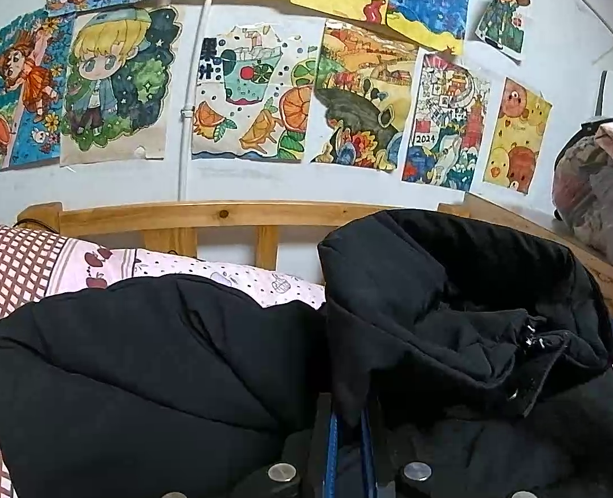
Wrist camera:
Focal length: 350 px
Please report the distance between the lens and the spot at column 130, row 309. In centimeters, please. 17.6 cm
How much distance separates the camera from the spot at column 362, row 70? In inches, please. 30.1 in
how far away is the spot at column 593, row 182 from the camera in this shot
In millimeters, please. 501 mm
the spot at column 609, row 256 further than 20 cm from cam yes
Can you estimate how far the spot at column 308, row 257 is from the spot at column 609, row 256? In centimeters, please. 69.5 cm
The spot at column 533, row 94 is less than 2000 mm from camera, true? yes
